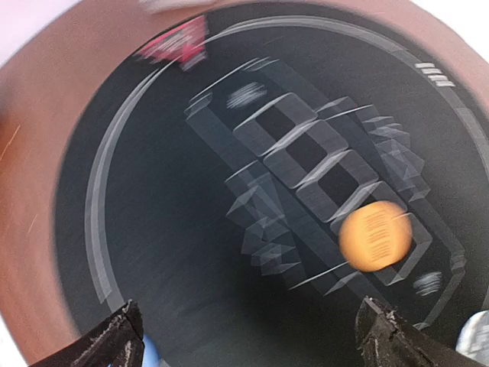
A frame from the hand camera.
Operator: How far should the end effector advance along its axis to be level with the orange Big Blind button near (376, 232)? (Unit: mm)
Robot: 81
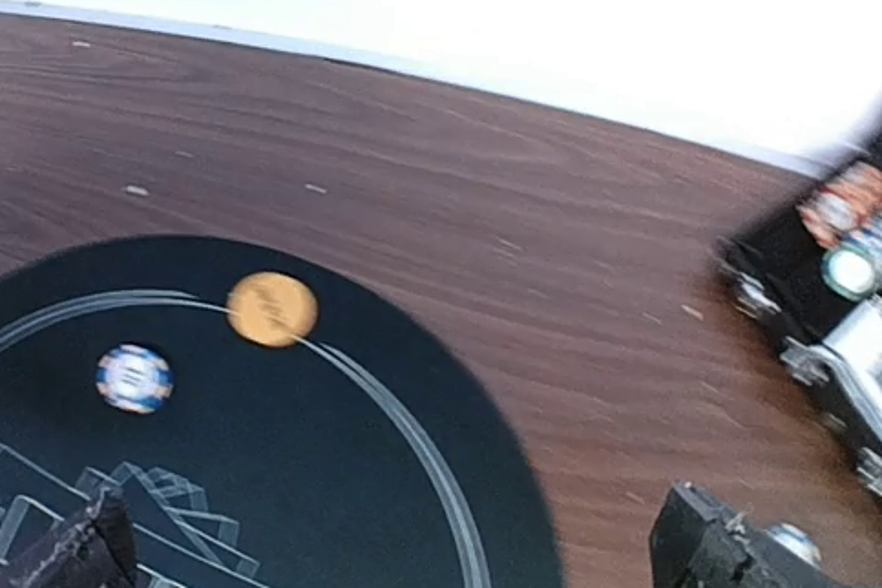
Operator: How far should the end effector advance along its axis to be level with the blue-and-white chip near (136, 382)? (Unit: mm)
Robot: 213
